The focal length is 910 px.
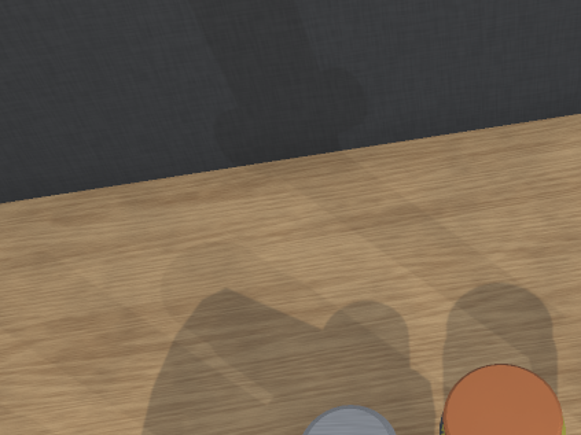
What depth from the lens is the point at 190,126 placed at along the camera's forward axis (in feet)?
2.40

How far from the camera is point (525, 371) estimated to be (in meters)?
0.49

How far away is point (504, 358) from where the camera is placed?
24.53 inches

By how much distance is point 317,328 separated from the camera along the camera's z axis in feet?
2.18

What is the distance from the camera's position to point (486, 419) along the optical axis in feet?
1.58

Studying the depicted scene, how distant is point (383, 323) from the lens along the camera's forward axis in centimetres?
65.8
